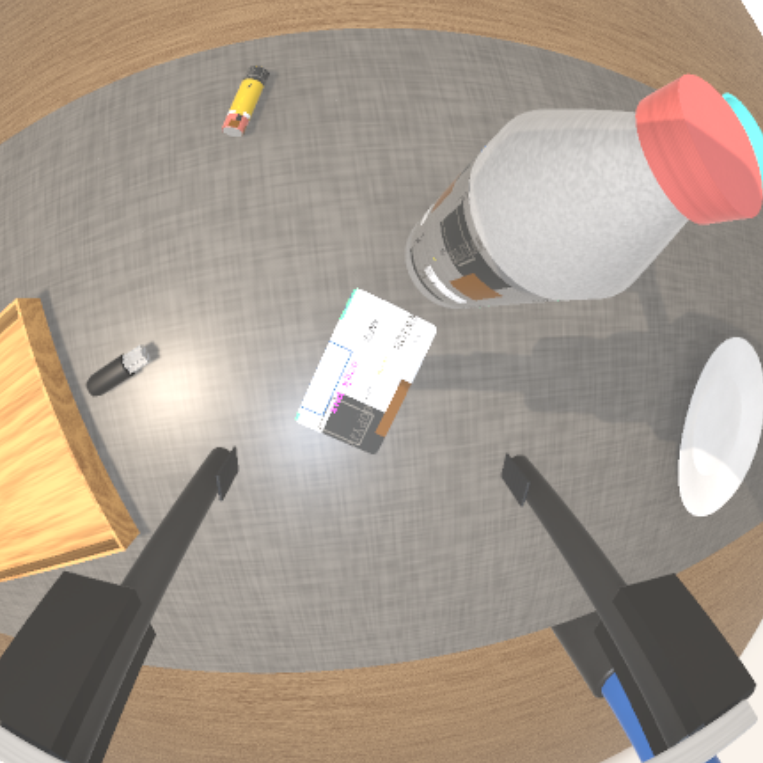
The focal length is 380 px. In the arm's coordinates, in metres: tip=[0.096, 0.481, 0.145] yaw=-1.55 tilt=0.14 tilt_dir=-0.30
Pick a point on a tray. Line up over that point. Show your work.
Tray: pixel (11, 458)
Where the gripper would land: (356, 406)
Offset right in the image ~ -0.276 m
Offset up in the image ~ -0.045 m
Image right, in the arm's axes = (cos(yaw), sin(yaw)) = (cos(-1.55), sin(-1.55)) = (0.021, -1.000)
Image up, in the arm's axes = (-sin(yaw), cos(yaw)) = (1.000, 0.021)
Move = offset right * image right + offset up * image up = -0.276 * (0.021, -1.000) + (-0.045) * (1.000, 0.021) = (-0.051, 0.275) m
New position = tip + move = (0.096, 0.481) + (-0.051, 0.275) = (0.045, 0.756) m
Distance to move = sqrt((-0.051)**2 + 0.275**2) = 0.280 m
Lined up already (within 0.02 m)? 0.280 >= 0.02, so no
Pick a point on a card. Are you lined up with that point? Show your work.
Card: pixel (366, 371)
Where the gripper would land: (356, 406)
Offset right in the image ~ 0.005 m
Offset up in the image ~ 0.021 m
Image right, in the arm's axes = (cos(yaw), sin(yaw)) = (cos(-1.55), sin(-1.55)) = (0.021, -1.000)
Image up, in the arm's axes = (-sin(yaw), cos(yaw)) = (1.000, 0.021)
Move = offset right * image right + offset up * image up = 0.005 * (0.021, -1.000) + 0.021 * (1.000, 0.021) = (0.021, -0.005) m
New position = tip + move = (0.096, 0.481) + (0.021, -0.005) = (0.117, 0.476) m
Distance to move = sqrt(0.021**2 + (-0.005)**2) = 0.022 m
Lined up (within 0.02 m)? 0.022 >= 0.02, so no
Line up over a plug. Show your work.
Plug: pixel (117, 371)
Where the gripper would land: (356, 406)
Offset right in the image ~ -0.145 m
Offset up in the image ~ 0.023 m
Image right, in the arm's axes = (cos(yaw), sin(yaw)) = (cos(-1.55), sin(-1.55)) = (0.021, -1.000)
Image up, in the arm's axes = (-sin(yaw), cos(yaw)) = (1.000, 0.021)
Move = offset right * image right + offset up * image up = -0.145 * (0.021, -1.000) + 0.023 * (1.000, 0.021) = (0.020, 0.145) m
New position = tip + move = (0.096, 0.481) + (0.020, 0.145) = (0.116, 0.626) m
Distance to move = sqrt(0.020**2 + 0.145**2) = 0.146 m
Lined up already (within 0.02 m)? 0.146 >= 0.02, so no
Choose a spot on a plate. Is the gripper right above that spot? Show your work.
Plate: pixel (721, 428)
Where the gripper would land: (356, 406)
Offset right in the image ~ 0.360 m
Offset up in the image ~ -0.009 m
Image right, in the arm's axes = (cos(yaw), sin(yaw)) = (cos(-1.55), sin(-1.55)) = (0.021, -1.000)
Image up, in the arm's axes = (-sin(yaw), cos(yaw)) = (1.000, 0.021)
Move = offset right * image right + offset up * image up = 0.360 * (0.021, -1.000) + (-0.009) * (1.000, 0.021) = (-0.001, -0.360) m
New position = tip + move = (0.096, 0.481) + (-0.001, -0.360) = (0.095, 0.121) m
Distance to move = sqrt((-0.001)**2 + (-0.360)**2) = 0.360 m
Lined up (within 0.02 m)? 0.360 >= 0.02, so no
